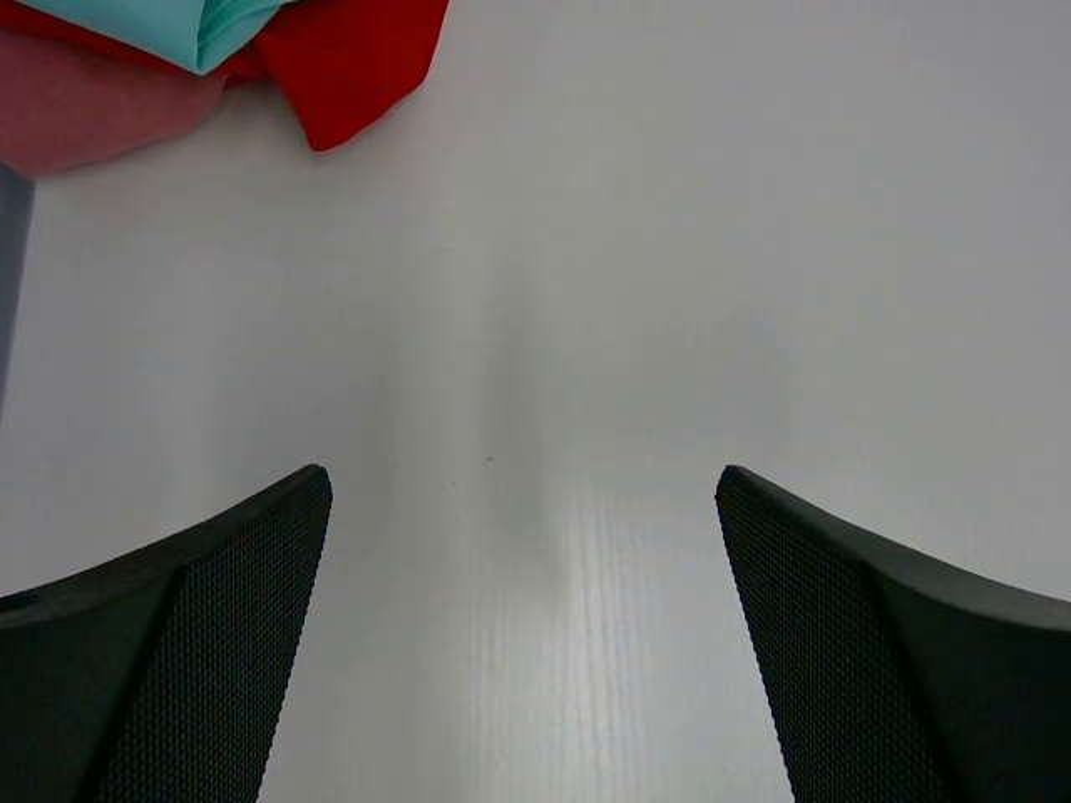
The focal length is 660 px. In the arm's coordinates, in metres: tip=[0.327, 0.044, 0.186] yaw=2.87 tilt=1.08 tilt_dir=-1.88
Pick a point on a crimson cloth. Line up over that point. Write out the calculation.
Crimson cloth: at (343, 59)
Going straight down, the gripper lands at: (504, 515)
Gap right in the image ≈ -0.078 m
Gap up in the image ≈ 0.208 m
Image right, in the arm's axes = (cos(yaw), sin(yaw)) = (cos(2.87), sin(2.87)) = (-0.963, 0.268)
Image up, in the arm's axes = (-sin(yaw), cos(yaw)) = (-0.268, -0.963)
Move = gap right * image right + gap up * image up = -0.078 * (-0.963, 0.268) + 0.208 * (-0.268, -0.963) = (0.019, -0.221) m
New position = tip + move = (0.327, 0.044) + (0.019, -0.221) = (0.346, -0.177) m
Distance to move = sqrt(0.019^2 + (-0.221)^2) = 0.222 m
Lined up to begin with (within 0.02 m)? 0.222 >= 0.02, so no
